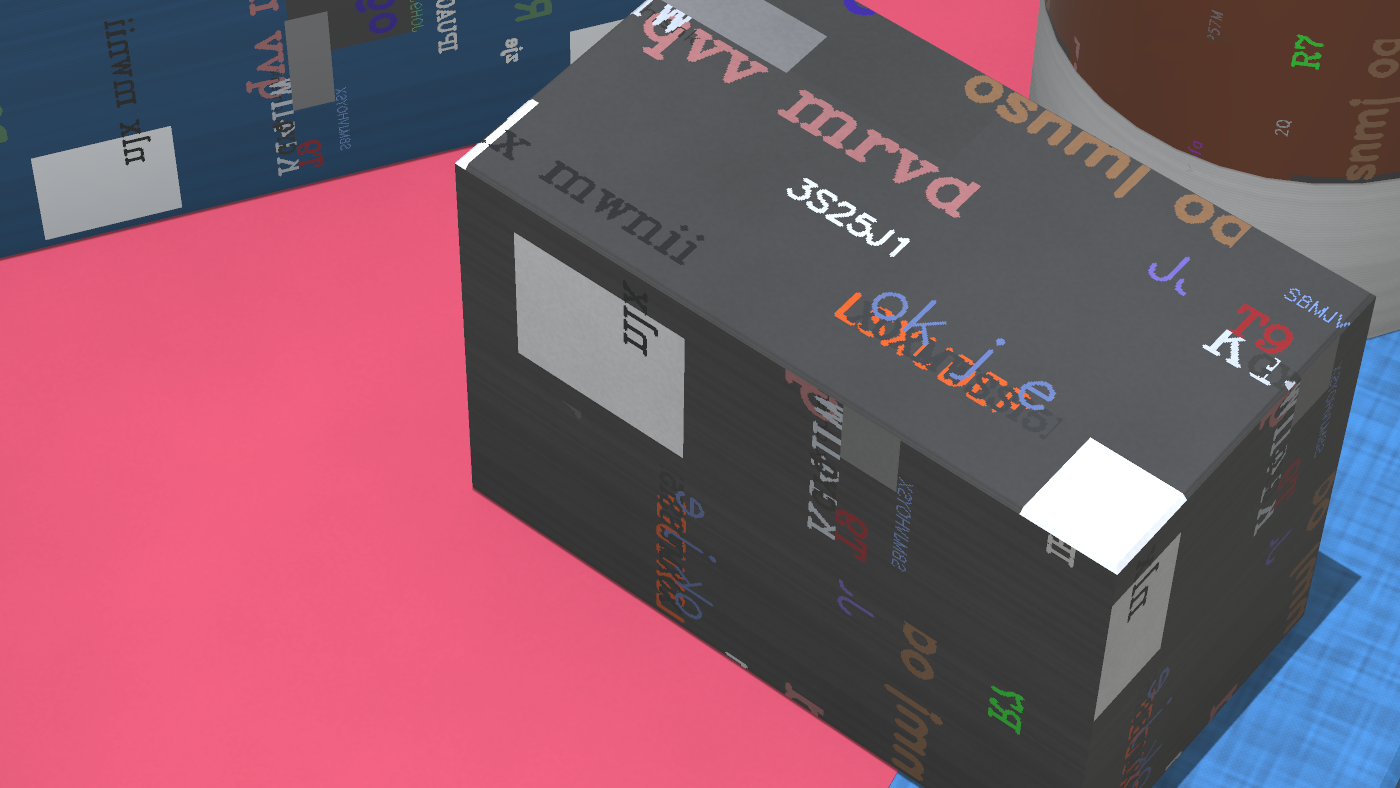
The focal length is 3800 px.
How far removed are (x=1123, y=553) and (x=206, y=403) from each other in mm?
182

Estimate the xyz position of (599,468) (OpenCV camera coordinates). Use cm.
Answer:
(-1.6, 1.2, 58.6)

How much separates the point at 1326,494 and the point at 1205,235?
5.2 centimetres

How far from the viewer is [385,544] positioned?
2.004 ft

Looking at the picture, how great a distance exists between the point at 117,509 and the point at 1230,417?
0.190m

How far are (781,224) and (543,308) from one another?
4.1 centimetres

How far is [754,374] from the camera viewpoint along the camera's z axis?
0.540 metres

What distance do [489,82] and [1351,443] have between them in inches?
6.27

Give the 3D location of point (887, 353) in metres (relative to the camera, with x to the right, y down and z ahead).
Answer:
(0.026, -0.006, 0.535)

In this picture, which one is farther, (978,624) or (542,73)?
(542,73)

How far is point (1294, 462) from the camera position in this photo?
0.554 meters

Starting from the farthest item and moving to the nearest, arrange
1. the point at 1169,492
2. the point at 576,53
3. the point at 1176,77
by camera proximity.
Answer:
the point at 576,53 → the point at 1176,77 → the point at 1169,492

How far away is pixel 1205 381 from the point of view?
1.747ft

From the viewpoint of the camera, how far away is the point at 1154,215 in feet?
1.812

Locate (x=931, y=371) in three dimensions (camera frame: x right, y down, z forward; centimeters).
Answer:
(3.2, -0.3, 53.3)

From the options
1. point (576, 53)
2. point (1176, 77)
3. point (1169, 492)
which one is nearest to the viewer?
point (1169, 492)

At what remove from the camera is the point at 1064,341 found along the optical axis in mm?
537

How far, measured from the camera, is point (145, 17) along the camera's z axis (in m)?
0.618

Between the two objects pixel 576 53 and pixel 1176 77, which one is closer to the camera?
pixel 1176 77

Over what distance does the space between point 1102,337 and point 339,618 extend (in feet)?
0.452

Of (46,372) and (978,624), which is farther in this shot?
(46,372)

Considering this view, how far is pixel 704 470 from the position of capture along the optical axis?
0.566m

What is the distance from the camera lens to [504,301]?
1.882 ft
